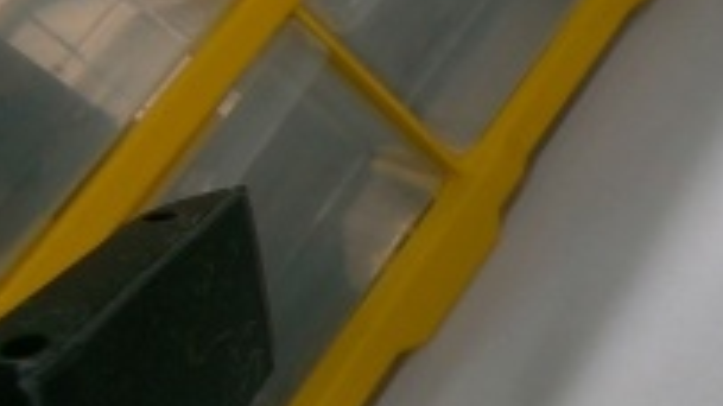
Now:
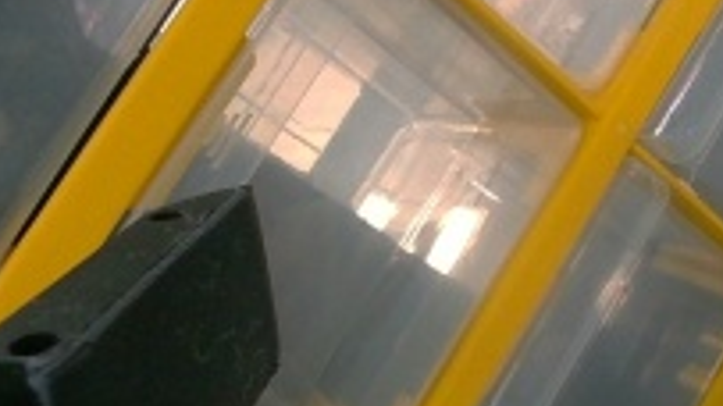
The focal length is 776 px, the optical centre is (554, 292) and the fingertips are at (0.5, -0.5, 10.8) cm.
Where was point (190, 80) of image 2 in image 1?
out of view
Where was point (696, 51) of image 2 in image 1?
out of view
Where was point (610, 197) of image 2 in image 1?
[269, 53]
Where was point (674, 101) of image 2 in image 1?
out of view
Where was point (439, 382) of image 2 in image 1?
[74, 200]
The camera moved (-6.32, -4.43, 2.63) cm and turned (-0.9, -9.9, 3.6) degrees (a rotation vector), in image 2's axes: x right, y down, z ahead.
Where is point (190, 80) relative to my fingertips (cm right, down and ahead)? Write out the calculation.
Match in image 1: out of view, so can't triangulate
Depth by eye ~ 15.2 cm
Right of the camera = (x - centre x) * depth / focal length = (190 - 554) * 15.2 / 776 = -7.1 cm
Down from the camera = (y - centre y) * depth / focal length = (80 - 292) * 15.2 / 776 = -4.2 cm
From the fingertips = (right, down, depth) - fingertips = (-7.1, -4.2, 15.2) - (0.5, -0.5, 10.8) = (-7.6, -3.7, 4.4) cm
Between the fingers? no
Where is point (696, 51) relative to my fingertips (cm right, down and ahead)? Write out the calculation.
Match in image 1: out of view, so can't triangulate
Depth by eye ~ 21.6 cm
Right of the camera = (x - centre x) * depth / focal length = (696 - 554) * 21.6 / 776 = 4.0 cm
Down from the camera = (y - centre y) * depth / focal length = (51 - 292) * 21.6 / 776 = -6.7 cm
From the fingertips = (right, down, depth) - fingertips = (4.0, -6.7, 21.6) - (0.5, -0.5, 10.8) = (3.5, -6.2, 10.8) cm
Between the fingers? no
